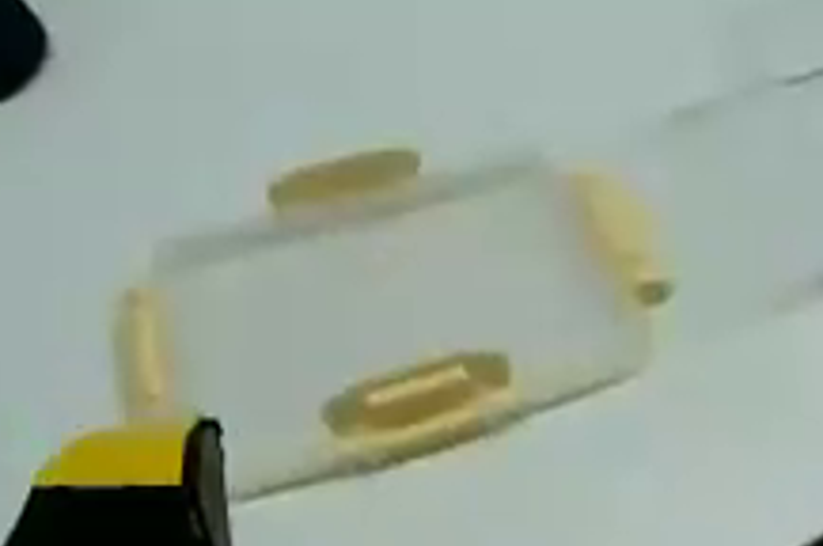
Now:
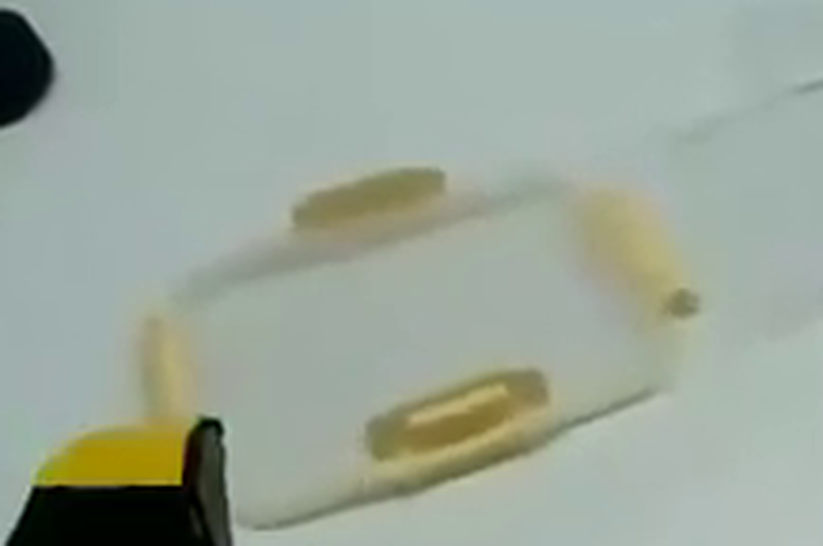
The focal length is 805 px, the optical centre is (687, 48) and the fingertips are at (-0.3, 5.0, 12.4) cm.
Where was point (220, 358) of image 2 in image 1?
[193, 333]
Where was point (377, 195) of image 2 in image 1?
[353, 175]
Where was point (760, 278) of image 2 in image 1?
[739, 266]
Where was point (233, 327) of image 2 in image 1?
[206, 303]
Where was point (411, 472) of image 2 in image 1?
[373, 449]
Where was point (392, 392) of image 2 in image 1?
[355, 371]
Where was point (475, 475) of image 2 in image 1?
[440, 455]
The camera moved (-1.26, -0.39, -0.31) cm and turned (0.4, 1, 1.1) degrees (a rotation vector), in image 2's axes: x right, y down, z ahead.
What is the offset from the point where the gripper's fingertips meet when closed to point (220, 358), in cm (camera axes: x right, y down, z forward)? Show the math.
In image 1: (193, 333)
Lens distortion: too large to triangulate
Depth by eye: about 23.8 cm
Right of the camera: about -16.8 cm
Down from the camera: about 11.1 cm
From the fingertips = (right, down, depth) - fingertips = (-16.8, 11.1, 23.8) - (-0.3, 5.0, 12.4) = (-16.5, 6.1, 11.4) cm
Would closing now pinch that exact spot? no
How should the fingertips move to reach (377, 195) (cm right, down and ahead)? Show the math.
In image 1: (353, 175)
Lens distortion: too large to triangulate
Depth by eye: about 27.9 cm
Right of the camera: about -11.5 cm
Down from the camera: about 5.4 cm
From the fingertips = (right, down, depth) - fingertips = (-11.5, 5.4, 27.9) - (-0.3, 5.0, 12.4) = (-11.2, 0.4, 15.5) cm
Would closing now pinch that exact spot? no
